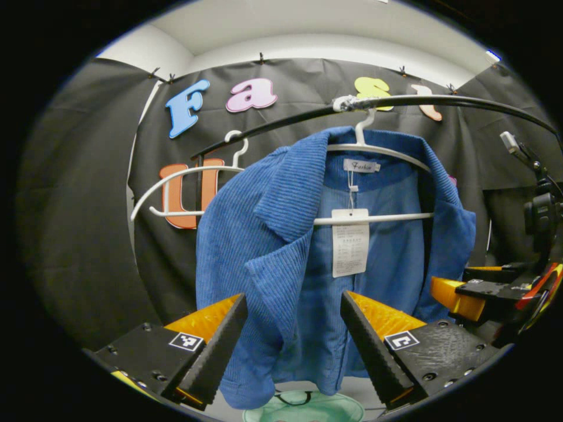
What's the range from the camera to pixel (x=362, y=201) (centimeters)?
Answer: 19.7 centimeters
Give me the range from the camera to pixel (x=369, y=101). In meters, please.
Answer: 0.176 meters
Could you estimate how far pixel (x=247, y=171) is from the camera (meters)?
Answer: 0.185 meters
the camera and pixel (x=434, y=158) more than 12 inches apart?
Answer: no
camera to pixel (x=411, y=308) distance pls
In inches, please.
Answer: 7.1 inches
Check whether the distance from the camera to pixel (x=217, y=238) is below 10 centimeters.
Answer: no
